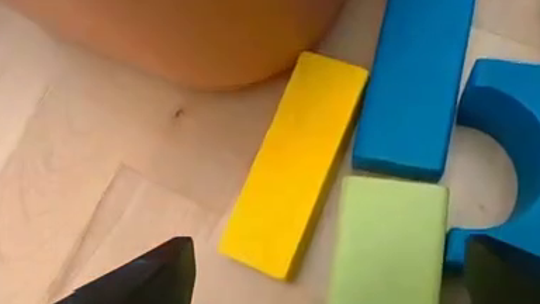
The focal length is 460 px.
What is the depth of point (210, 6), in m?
0.118
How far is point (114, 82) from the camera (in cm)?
18.7
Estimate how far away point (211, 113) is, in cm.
17.5
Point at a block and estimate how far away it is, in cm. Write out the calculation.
Position in the image: (291, 162)
Opposite edges: (253, 268), (337, 59)
Size in the image = √((337 − 253)² + (268 − 59)²) = 225 px
True size ≈ 7.5 cm
Distance = focal length × true size ÷ size in the image = 460 × 7.5 ÷ 225 = 15.3 cm
